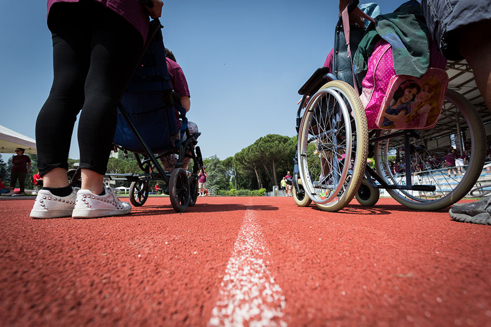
From the lens, the stroller at pixel [154, 131] is about 116.9 centimeters away.
From the lens, the pink backpack at pixel [388, 85] is about 92.3 centimeters away.
From the lens, pixel [434, 75] is about 91.2 centimeters away.
From the lens, pixel [395, 112] is about 97.0 centimeters away.
From the lens, pixel [427, 86] is about 93.3 centimeters away.
From the lens, pixel [394, 20] is about 92.7 centimeters away.
As the crow flies, the pink backpack at pixel [388, 85] to pixel [434, 75] is 16.7 centimeters.
The straight-line distance between the stroller at pixel [154, 131] and pixel [427, 86] is 113.7 centimeters.
